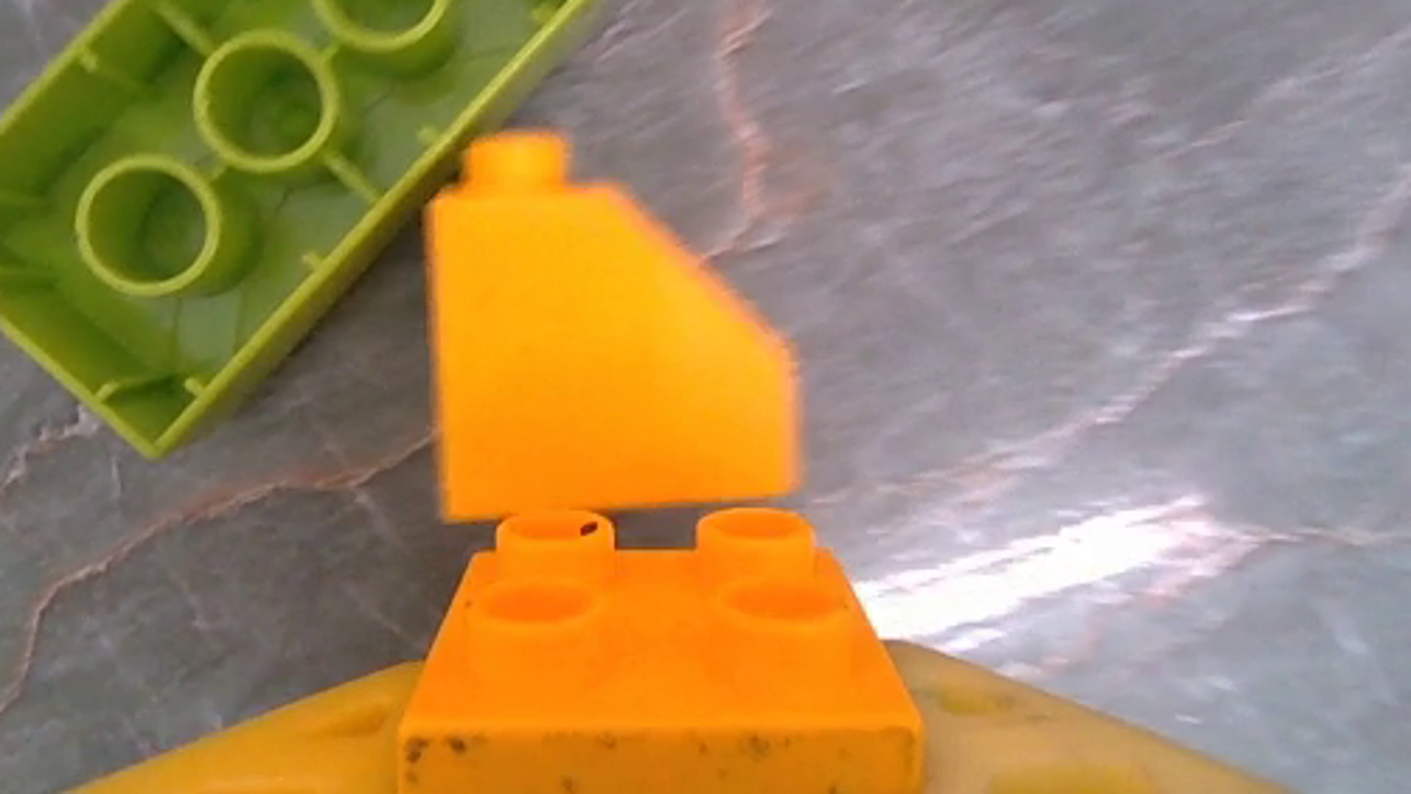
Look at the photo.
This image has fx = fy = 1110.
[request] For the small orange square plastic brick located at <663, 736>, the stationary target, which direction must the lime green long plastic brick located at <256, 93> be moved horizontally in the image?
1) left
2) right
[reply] 2) right
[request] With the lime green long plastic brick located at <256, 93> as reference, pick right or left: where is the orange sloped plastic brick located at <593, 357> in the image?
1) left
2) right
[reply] 2) right
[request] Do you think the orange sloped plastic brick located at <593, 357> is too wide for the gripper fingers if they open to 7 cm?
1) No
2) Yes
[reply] 1) No
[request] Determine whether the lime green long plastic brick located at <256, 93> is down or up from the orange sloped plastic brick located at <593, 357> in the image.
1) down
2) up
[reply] 2) up
